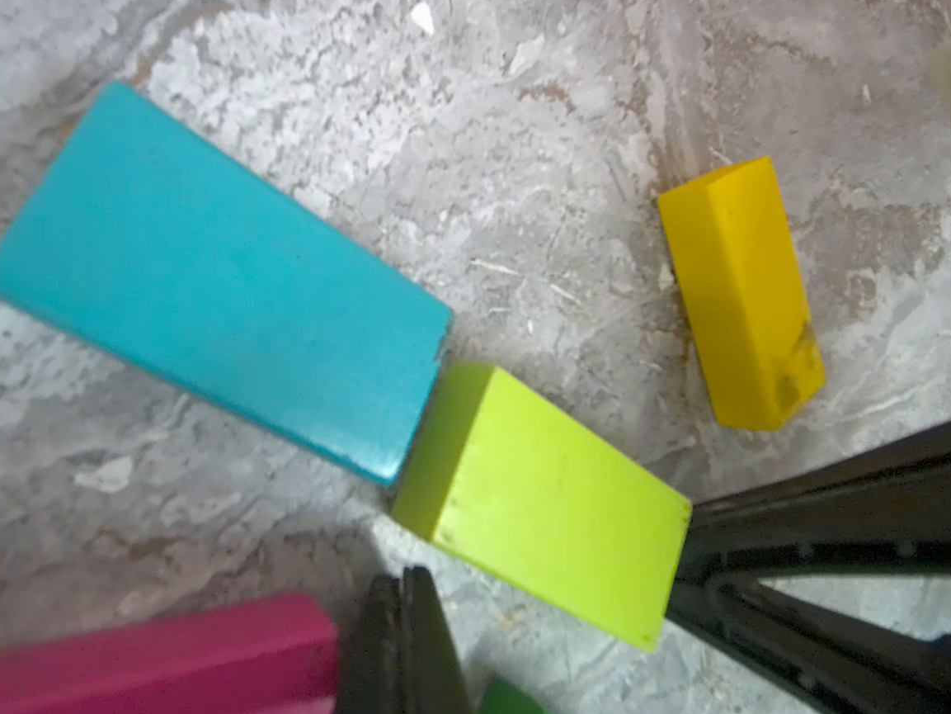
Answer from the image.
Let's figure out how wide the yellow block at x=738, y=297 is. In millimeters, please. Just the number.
32

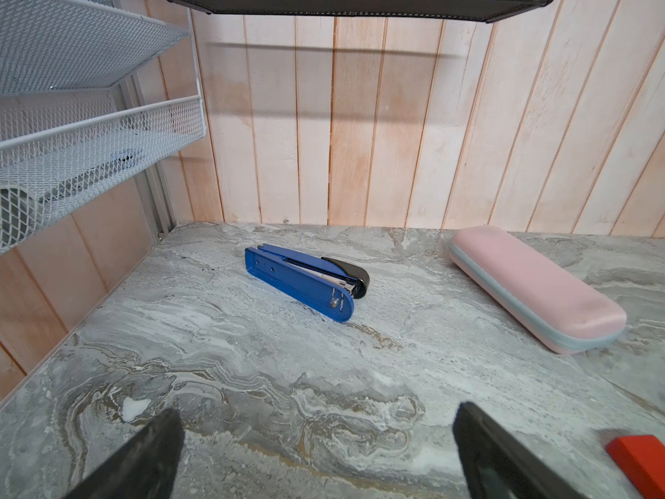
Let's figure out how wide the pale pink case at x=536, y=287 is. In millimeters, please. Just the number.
71

